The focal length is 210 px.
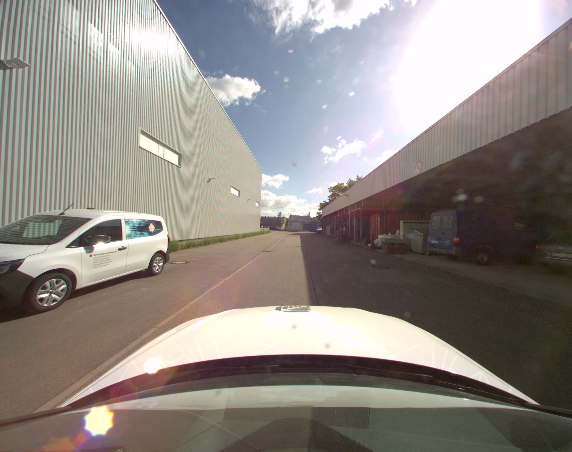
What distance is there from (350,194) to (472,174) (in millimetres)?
10255

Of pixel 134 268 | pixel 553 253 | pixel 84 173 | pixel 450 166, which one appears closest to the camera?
pixel 134 268

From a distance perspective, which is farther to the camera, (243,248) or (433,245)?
(243,248)

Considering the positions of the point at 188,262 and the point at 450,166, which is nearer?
the point at 188,262

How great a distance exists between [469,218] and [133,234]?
38.7 ft

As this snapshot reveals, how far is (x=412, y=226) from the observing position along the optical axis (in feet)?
43.9

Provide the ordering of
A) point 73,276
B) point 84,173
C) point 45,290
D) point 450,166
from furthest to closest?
point 450,166 → point 84,173 → point 73,276 → point 45,290

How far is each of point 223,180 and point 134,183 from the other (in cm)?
1384

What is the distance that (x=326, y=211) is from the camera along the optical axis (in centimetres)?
4098

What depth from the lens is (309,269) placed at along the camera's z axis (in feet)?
24.5

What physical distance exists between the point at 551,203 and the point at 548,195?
0.59 metres

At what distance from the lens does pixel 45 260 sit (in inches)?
139

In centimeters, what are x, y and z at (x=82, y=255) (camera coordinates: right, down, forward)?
(-398, 58, 411)

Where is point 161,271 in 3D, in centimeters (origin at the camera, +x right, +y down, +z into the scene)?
(-391, 140, 652)

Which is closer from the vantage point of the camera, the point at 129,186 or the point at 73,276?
the point at 73,276

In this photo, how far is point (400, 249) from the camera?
478 inches

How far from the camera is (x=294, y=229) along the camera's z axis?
77278mm

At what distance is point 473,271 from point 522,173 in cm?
1032

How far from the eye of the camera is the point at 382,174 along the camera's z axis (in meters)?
13.9

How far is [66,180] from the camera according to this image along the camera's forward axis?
8.22 metres

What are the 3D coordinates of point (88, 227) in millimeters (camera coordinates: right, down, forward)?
(-4085, 59, 4344)

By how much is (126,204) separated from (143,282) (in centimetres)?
764

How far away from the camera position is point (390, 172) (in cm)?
1265
